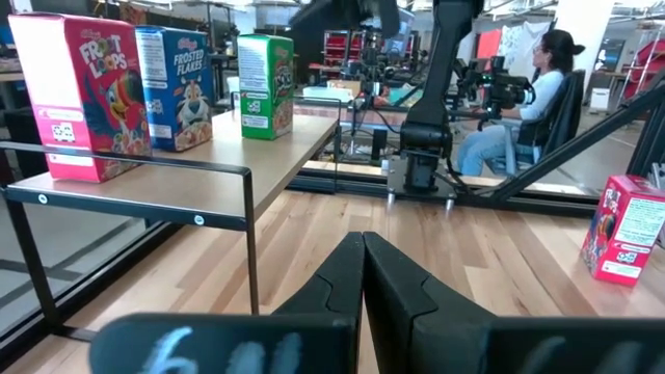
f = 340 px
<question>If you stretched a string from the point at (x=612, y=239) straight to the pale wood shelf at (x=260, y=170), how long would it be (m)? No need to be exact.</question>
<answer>0.43 m.</answer>
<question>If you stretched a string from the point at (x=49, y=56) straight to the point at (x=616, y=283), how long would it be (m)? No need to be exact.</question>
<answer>0.63 m.</answer>
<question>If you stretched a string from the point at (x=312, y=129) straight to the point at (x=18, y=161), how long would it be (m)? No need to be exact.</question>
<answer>3.39 m.</answer>
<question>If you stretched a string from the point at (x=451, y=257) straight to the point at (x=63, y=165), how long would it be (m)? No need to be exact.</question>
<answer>0.44 m.</answer>
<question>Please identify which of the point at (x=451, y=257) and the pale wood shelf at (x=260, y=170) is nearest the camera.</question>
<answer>The pale wood shelf at (x=260, y=170).</answer>
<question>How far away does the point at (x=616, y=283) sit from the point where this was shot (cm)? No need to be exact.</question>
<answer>42 cm.</answer>
